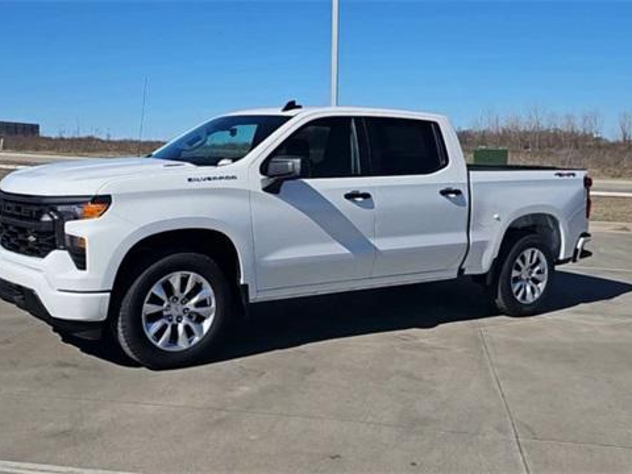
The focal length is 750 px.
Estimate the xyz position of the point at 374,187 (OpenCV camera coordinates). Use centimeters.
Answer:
(50, -42, 636)

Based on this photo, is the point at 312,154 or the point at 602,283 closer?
the point at 312,154

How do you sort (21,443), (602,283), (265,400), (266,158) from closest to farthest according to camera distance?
(21,443), (265,400), (266,158), (602,283)

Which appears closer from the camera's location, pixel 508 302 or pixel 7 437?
pixel 7 437

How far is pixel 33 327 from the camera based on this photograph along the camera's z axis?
648cm

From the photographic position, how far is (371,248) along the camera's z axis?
6381 millimetres

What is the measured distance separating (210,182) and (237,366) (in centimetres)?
139

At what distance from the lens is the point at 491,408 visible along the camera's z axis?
491 cm

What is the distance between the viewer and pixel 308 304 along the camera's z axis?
26.0 feet

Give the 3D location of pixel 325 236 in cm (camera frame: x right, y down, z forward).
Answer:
(8, -1, 610)

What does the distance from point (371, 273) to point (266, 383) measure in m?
1.66

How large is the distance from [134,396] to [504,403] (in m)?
2.44

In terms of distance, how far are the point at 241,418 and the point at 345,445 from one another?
0.72 meters

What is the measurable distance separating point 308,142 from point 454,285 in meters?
3.84

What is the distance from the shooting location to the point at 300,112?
6.27 m

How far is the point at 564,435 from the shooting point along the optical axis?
14.8 ft

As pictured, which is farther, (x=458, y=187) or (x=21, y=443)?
(x=458, y=187)

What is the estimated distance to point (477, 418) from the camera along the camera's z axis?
4.72m

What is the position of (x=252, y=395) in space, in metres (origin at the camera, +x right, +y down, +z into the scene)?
(-0.42, 1.05, 4.96)

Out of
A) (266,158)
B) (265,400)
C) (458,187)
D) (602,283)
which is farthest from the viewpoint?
(602,283)

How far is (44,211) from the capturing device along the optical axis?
16.8 ft

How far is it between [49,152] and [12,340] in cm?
5010

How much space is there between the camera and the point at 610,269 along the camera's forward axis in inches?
435
